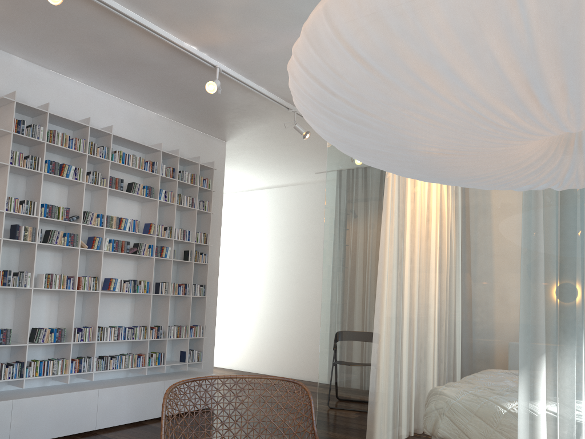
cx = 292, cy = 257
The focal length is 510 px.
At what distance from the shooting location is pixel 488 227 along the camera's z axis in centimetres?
250

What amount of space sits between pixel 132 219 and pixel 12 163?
1.04 metres

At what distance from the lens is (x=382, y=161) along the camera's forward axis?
1486 mm

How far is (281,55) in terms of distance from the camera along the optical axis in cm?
357

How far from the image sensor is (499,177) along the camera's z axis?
1491mm

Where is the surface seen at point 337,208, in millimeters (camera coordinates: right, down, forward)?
(268, -293, 3017)

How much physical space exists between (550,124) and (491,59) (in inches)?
10.8

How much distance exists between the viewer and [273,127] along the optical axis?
5.04 metres

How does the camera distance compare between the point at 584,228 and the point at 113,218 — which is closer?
the point at 584,228

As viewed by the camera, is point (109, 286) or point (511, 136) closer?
point (511, 136)

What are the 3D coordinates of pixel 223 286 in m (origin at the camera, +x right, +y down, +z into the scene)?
(-1.10, 0.46, 8.00)

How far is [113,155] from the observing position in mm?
4188

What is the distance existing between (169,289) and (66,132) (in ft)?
5.18

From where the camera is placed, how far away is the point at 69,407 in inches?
145

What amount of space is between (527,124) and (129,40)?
3.12 m

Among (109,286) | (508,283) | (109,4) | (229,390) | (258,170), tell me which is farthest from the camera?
(258,170)

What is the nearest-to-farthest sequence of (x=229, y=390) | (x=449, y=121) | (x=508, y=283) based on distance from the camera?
(x=449, y=121) → (x=229, y=390) → (x=508, y=283)

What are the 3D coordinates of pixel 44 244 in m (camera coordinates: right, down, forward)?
(-1.81, -0.10, 3.68)

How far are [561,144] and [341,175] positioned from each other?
1744 mm

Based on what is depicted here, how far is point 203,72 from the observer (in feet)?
12.8

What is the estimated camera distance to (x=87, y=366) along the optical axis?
397 cm

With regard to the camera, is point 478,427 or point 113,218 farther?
point 113,218

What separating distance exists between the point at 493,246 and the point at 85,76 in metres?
3.39
